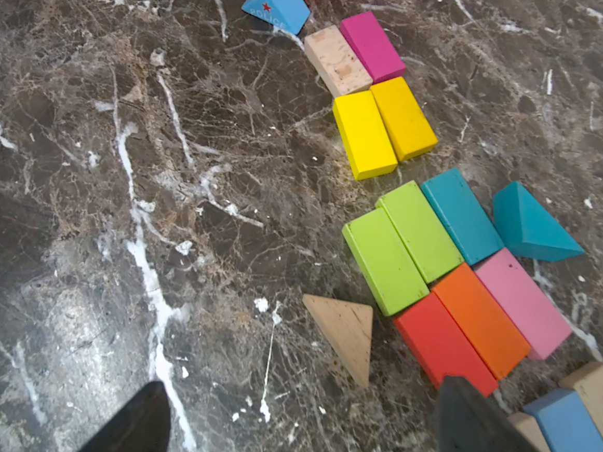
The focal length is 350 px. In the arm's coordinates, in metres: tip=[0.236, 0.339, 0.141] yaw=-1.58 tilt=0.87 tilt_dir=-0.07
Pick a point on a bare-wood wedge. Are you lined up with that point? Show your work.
Bare-wood wedge: at (345, 334)
Spot straight below the gripper: (290, 374)
Error right in the picture ≈ 0.029 m
Error up in the picture ≈ 0.020 m
Picture right, in the arm's axes = (cos(yaw), sin(yaw)) = (cos(-1.58), sin(-1.58)) = (-0.009, -1.000)
Picture up, in the arm's axes = (-sin(yaw), cos(yaw)) = (1.000, -0.009)
Move = error right · picture right + error up · picture up = 0.029 · (-0.009, -1.000) + 0.020 · (1.000, -0.009) = (0.020, -0.029) m
Goal = tip + move = (0.236, 0.339) + (0.020, -0.029) = (0.256, 0.310) m
Distance to move = √(0.020² + (-0.029)²) = 0.035 m
Lined up (within 0.02 m)? 0.035 ≥ 0.02, so no
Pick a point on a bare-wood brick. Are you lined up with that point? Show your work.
Bare-wood brick: at (337, 61)
Spot straight below the gripper: (290, 374)
Error right in the picture ≈ 0.030 m
Error up in the picture ≈ 0.209 m
Picture right, in the arm's axes = (cos(yaw), sin(yaw)) = (cos(-1.58), sin(-1.58)) = (-0.009, -1.000)
Picture up, in the arm's axes = (-sin(yaw), cos(yaw)) = (1.000, -0.009)
Move = error right · picture right + error up · picture up = 0.030 · (-0.009, -1.000) + 0.209 · (1.000, -0.009) = (0.209, -0.032) m
Goal = tip + move = (0.236, 0.339) + (0.209, -0.032) = (0.445, 0.307) m
Distance to move = √(0.209² + (-0.032)²) = 0.211 m
Lined up (within 0.02 m)? 0.211 ≥ 0.02, so no
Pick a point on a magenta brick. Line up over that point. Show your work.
Magenta brick: at (373, 44)
Spot straight below the gripper: (290, 374)
Error right in the picture ≈ 0.060 m
Error up in the picture ≈ 0.228 m
Picture right, in the arm's axes = (cos(yaw), sin(yaw)) = (cos(-1.58), sin(-1.58)) = (-0.009, -1.000)
Picture up, in the arm's axes = (-sin(yaw), cos(yaw)) = (1.000, -0.009)
Move = error right · picture right + error up · picture up = 0.060 · (-0.009, -1.000) + 0.228 · (1.000, -0.009) = (0.227, -0.062) m
Goal = tip + move = (0.236, 0.339) + (0.227, -0.062) = (0.463, 0.277) m
Distance to move = √(0.227² + (-0.062)²) = 0.235 m
Already lined up (within 0.02 m)? 0.235 ≥ 0.02, so no
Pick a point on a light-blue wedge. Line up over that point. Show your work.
Light-blue wedge: at (276, 4)
Spot straight below the gripper: (290, 374)
Error right in the picture ≈ -0.020 m
Error up in the picture ≈ 0.257 m
Picture right, in the arm's axes = (cos(yaw), sin(yaw)) = (cos(-1.58), sin(-1.58)) = (-0.009, -1.000)
Picture up, in the arm's axes = (-sin(yaw), cos(yaw)) = (1.000, -0.009)
Move = error right · picture right + error up · picture up = -0.020 · (-0.009, -1.000) + 0.257 · (1.000, -0.009) = (0.257, 0.018) m
Goal = tip + move = (0.236, 0.339) + (0.257, 0.018) = (0.493, 0.357) m
Distance to move = √(0.257² + 0.018²) = 0.258 m
Already lined up (within 0.02 m)? 0.258 ≥ 0.02, so no
